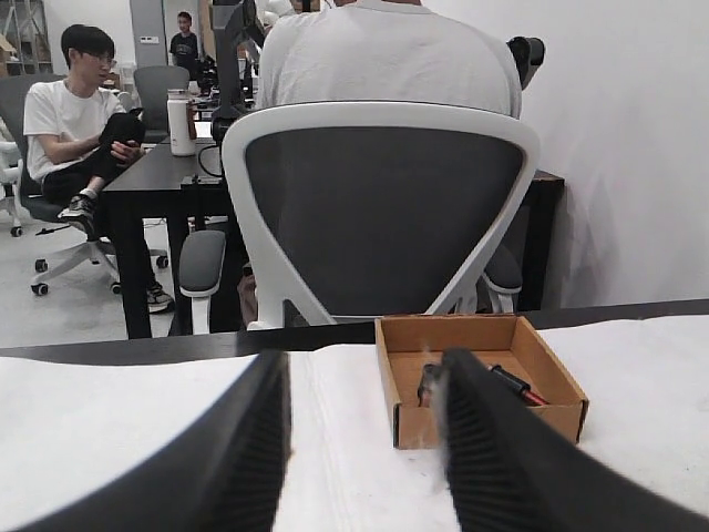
Which is at less depth: pixel column 178, row 146 or pixel column 212, row 269? Answer: pixel column 212, row 269
